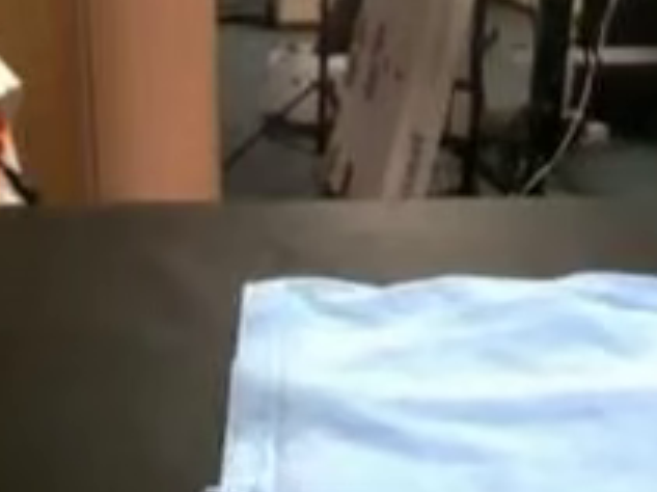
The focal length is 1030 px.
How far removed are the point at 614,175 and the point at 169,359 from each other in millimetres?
3221

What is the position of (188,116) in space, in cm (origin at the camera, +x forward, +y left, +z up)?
(150.4, 21.0, 18.9)

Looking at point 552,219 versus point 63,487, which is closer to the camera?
point 63,487

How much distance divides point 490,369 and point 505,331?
0.092ft

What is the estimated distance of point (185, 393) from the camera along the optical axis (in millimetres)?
364

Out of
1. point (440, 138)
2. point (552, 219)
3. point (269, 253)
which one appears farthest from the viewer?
point (440, 138)

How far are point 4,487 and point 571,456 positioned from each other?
0.582 ft

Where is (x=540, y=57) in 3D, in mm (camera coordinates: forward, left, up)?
(2258, -440, 396)

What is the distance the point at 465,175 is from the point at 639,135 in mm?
1785

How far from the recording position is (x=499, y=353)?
38.8cm

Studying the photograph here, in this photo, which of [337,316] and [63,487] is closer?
[63,487]

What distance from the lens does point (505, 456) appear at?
12.83 inches

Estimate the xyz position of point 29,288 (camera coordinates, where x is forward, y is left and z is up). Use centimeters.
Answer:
(44.7, 13.5, -1.9)

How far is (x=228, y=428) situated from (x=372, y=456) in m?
0.048

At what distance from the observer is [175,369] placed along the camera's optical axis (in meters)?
0.381

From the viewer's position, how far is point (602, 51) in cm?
391.4

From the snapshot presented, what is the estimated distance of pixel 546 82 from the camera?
7.446 ft

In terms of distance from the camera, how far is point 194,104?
1.486 metres

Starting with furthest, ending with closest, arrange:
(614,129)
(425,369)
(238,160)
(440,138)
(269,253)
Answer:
(614,129) → (238,160) → (440,138) → (269,253) → (425,369)

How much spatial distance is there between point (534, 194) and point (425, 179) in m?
0.350

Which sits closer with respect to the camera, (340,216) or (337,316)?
(337,316)

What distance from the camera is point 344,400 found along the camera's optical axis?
346 millimetres

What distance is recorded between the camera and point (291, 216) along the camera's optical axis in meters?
0.536
